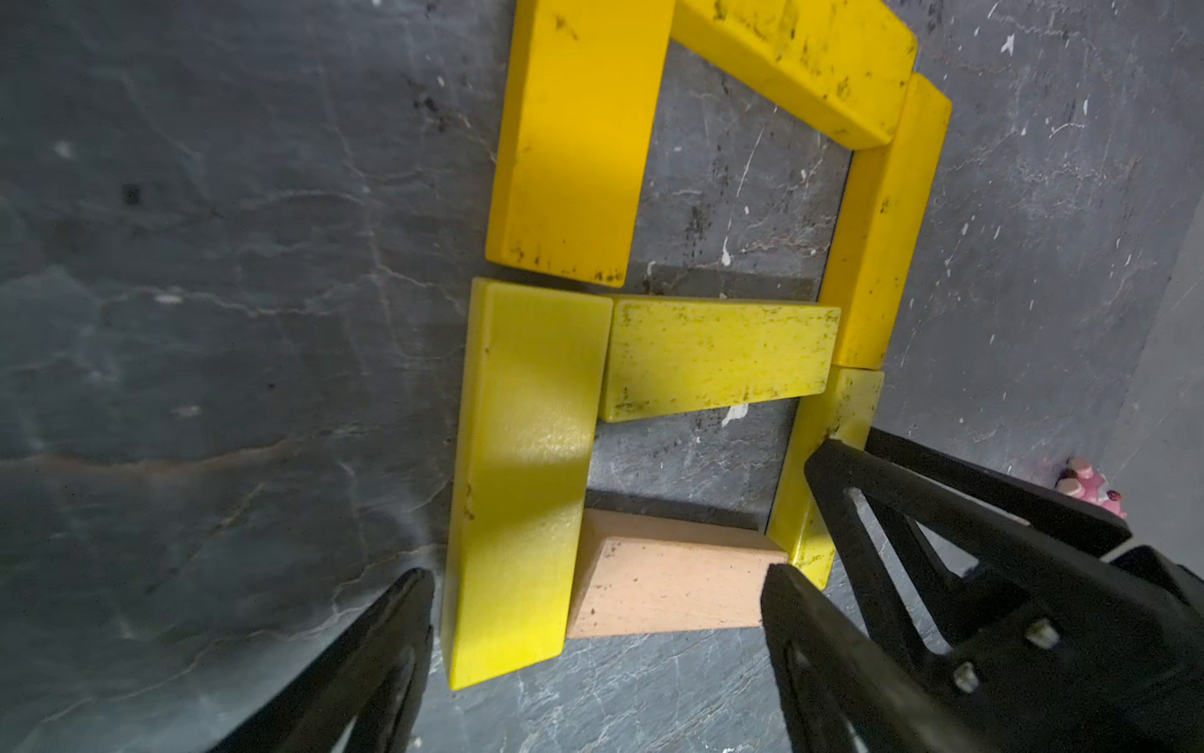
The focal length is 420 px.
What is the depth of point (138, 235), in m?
0.07
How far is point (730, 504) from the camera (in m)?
0.16
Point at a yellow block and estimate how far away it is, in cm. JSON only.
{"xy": [537, 333], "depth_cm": 8.9}
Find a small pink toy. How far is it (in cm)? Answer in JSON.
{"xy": [1085, 484], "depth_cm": 38.8}
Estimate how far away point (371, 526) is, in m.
0.10
